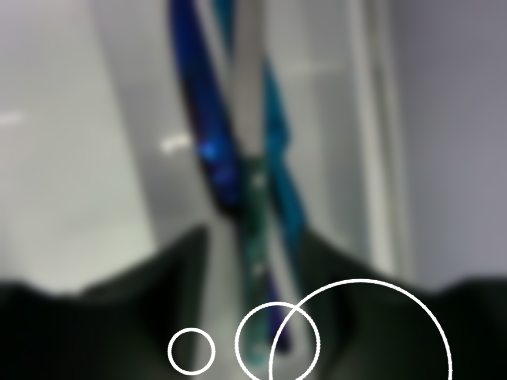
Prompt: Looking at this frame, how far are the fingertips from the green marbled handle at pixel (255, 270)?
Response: 27 millimeters away.

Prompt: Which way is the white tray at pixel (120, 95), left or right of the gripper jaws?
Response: Hmm, left.

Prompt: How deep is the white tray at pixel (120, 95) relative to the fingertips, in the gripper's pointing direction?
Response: 38 millimeters more.

